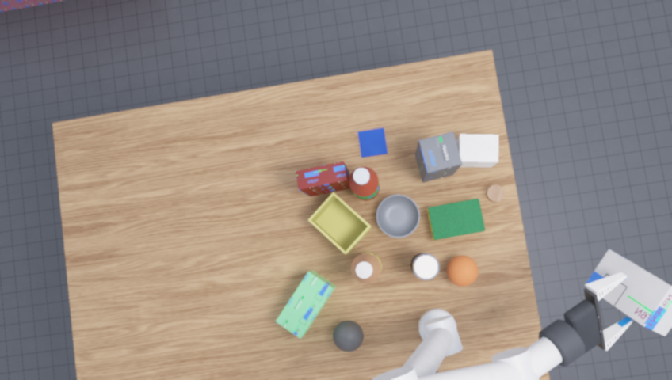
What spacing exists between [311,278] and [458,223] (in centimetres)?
33.7

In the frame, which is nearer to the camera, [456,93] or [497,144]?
[497,144]

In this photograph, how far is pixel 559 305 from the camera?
2.034 metres

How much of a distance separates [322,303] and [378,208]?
0.239 metres

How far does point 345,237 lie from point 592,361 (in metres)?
1.149

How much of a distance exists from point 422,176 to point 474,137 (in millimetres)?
136

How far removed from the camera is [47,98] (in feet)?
7.430

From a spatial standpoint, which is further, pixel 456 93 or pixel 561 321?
pixel 456 93

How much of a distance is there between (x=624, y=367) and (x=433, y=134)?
1200 mm

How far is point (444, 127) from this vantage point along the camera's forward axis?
1.364 metres

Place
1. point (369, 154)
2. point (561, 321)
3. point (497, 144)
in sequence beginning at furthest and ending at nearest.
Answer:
point (369, 154) > point (497, 144) > point (561, 321)

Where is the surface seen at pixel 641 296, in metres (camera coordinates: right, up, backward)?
(0.484, -0.169, -0.961)

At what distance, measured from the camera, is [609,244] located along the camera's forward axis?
6.686 ft

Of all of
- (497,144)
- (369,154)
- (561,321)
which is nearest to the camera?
(561,321)

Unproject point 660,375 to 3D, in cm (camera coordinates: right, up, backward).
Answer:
(106.2, -60.8, -198.6)

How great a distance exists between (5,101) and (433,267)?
6.087ft

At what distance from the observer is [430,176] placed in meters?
1.246

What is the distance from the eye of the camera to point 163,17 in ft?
7.393

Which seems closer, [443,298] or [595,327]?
[595,327]

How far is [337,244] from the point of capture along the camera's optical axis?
1.279 metres

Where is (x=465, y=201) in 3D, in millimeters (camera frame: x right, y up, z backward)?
(279, -25, -1306)

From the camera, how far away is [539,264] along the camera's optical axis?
205.2 centimetres

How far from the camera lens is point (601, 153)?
2067mm
